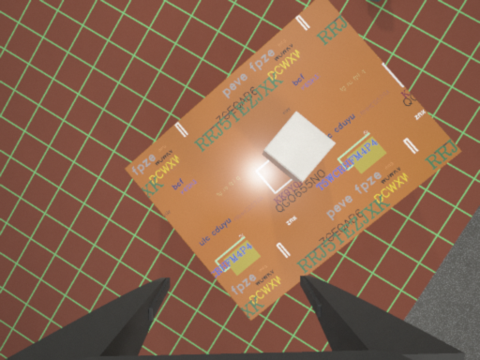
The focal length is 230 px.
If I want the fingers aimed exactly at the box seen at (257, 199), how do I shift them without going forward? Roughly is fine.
Right by 2 centimeters, up by 4 centimeters.
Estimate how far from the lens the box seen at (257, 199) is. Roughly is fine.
Around 22 centimeters.
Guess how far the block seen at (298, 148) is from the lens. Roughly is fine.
Around 18 centimeters.
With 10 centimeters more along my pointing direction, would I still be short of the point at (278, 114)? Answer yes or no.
No.
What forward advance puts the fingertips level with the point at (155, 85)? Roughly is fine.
Around 18 centimeters.
